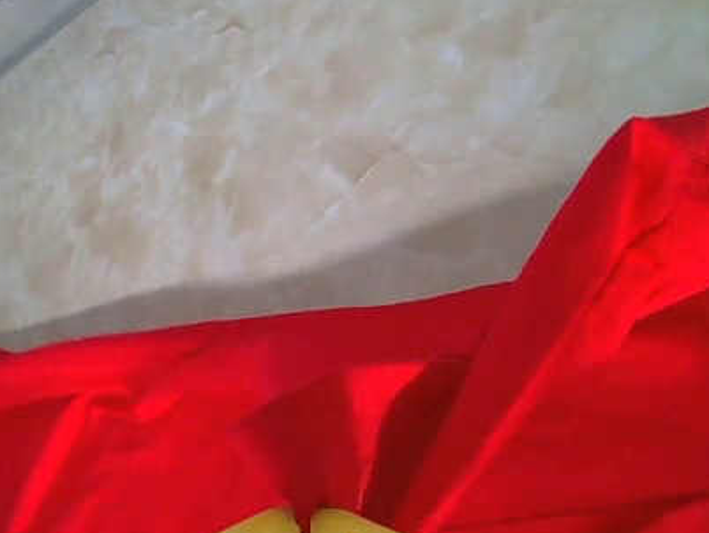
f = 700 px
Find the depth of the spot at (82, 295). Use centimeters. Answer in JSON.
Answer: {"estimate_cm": 49.6}
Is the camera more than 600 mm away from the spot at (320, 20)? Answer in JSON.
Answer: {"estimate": false}
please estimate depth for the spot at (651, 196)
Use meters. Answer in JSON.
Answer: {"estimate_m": 0.230}
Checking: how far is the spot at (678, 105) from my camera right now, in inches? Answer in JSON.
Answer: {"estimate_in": 10.9}
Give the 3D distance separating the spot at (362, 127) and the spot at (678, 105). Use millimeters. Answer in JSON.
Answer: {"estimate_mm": 153}
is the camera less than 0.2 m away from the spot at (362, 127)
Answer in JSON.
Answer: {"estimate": false}
